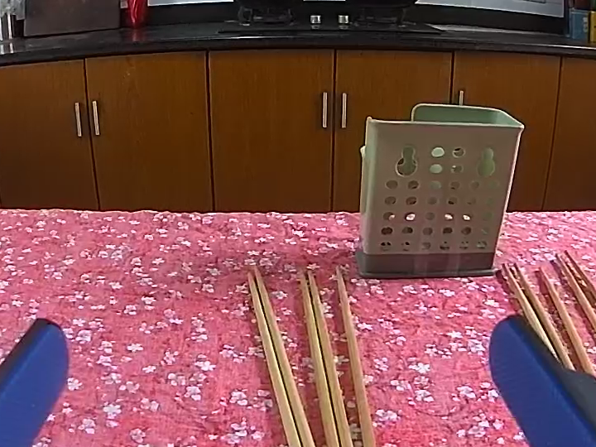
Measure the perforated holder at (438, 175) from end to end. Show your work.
Real size ≈ 15.7 cm
Opposite edges: (437, 276), (443, 104)
Apparent size = √((443 - 437)² + (276 - 104)²) = 172 px
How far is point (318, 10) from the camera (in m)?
1.85
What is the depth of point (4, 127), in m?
1.50
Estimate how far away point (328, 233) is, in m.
0.53
